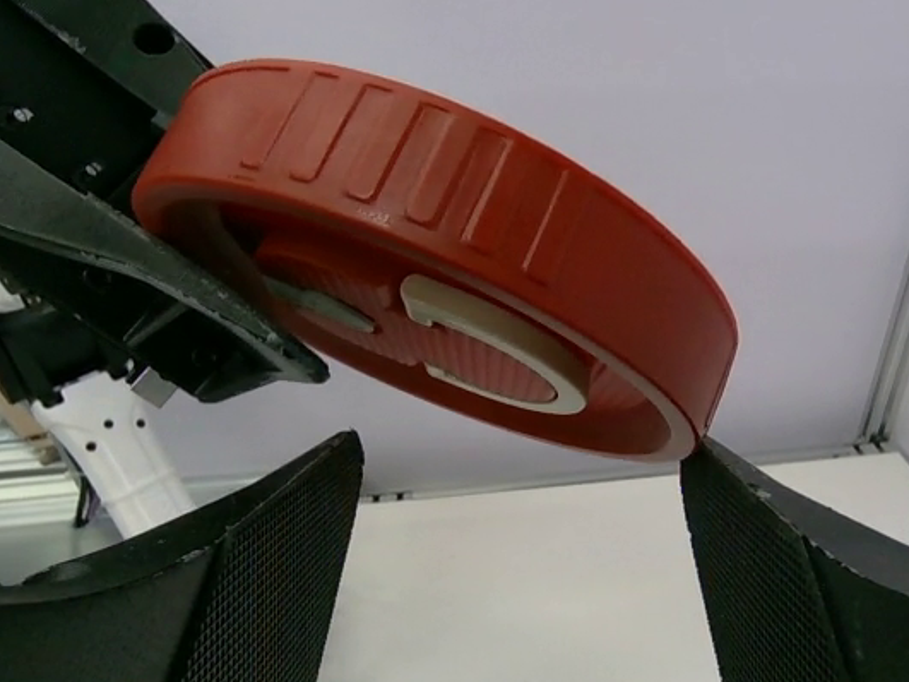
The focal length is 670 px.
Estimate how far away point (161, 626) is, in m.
0.07
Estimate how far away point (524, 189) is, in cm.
8.3
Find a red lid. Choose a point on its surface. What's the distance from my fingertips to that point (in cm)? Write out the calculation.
Where the fingertips would meet: at (517, 446), depth ≈ 14.9 cm
Red lid: at (433, 247), depth ≈ 8.1 cm
Ahead = object depth − fingertip depth = 8.1 − 14.9 = -6.8 cm
Right of the fingertips ≈ -0.8 cm
Down from the fingertips ≈ -3.3 cm
Straight-line distance = √(ahead² + right² + down²) = √((-6.8)² + (-0.8)² + (-3.3)²) = 7.6 cm
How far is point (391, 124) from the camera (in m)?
0.08
